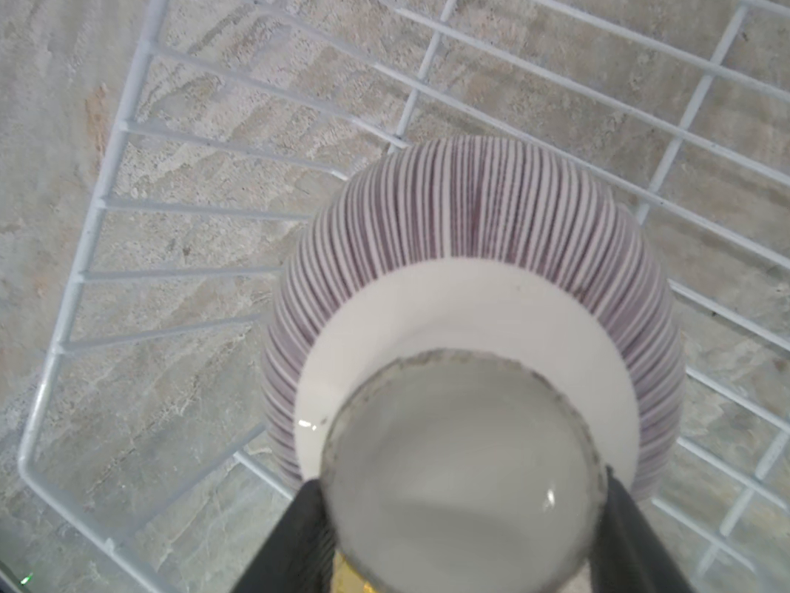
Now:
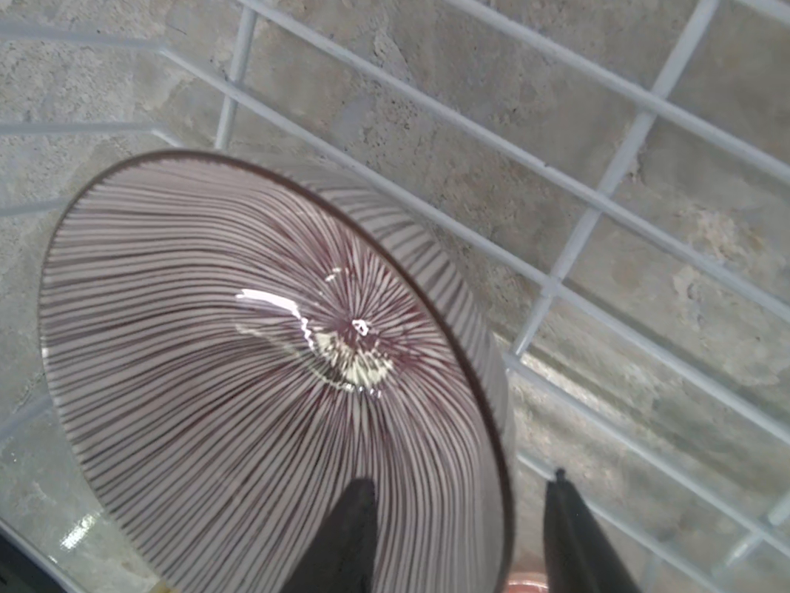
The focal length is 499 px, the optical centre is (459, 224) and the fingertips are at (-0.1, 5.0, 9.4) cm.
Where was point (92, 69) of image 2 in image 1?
[232, 212]
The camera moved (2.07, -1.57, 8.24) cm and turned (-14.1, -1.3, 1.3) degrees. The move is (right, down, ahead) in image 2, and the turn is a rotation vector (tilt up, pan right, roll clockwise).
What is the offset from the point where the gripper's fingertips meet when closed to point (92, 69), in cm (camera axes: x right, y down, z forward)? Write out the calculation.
Match in image 1: (232, 212)
Lens distortion: small
Corrected for the turn = (232, 212) rotated by (14.1, 1.3, -1.3) degrees = (236, 92)
Parallax in x = 236 - 92 = 144 px
Pixels from centre = 236 - 459 = -223 px
Depth = (focal length · move right - pixels from centre · move ahead) / parallax = (499 · 2.07 - (-223) · 8.24) / 144 = (1032.93 - (-1837.52)) / 144 = 2870.45 / 144 = 19.9 cm
Right of the camera ≈ -14.6 cm
Down from the camera ≈ -5.8 cm
From the fingertips = (right, down, depth) - fingertips = (-14.6, -5.8, 19.9) - (-0.1, 5.0, 9.4) = (-14.5, -10.8, 10.5) cm
Between the fingers? no
